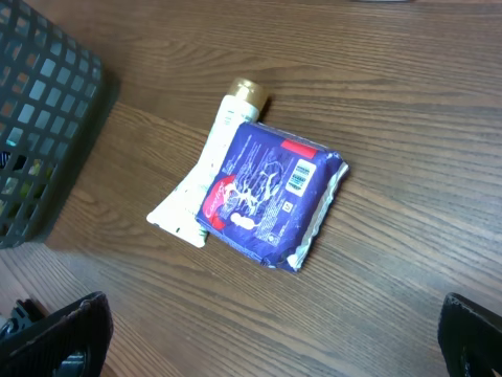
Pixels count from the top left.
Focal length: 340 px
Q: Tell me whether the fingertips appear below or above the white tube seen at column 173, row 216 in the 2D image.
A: Below
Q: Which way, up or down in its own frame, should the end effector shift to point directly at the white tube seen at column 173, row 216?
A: Down
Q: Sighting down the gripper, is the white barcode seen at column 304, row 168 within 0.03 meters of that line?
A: No
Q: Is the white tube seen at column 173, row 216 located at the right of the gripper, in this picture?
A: No
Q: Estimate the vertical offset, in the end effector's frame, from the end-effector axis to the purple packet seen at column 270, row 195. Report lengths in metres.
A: 0.076 meters down
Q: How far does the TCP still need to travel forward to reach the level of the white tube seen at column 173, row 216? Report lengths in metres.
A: 0.291 meters
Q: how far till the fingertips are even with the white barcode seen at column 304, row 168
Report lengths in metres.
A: 0.232 meters
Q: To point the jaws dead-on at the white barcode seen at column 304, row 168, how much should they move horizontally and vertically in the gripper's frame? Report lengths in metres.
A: 0.029 meters right, 0.048 meters down
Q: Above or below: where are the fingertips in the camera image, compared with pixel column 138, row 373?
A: Above
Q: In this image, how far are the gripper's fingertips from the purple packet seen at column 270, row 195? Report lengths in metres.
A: 0.242 meters
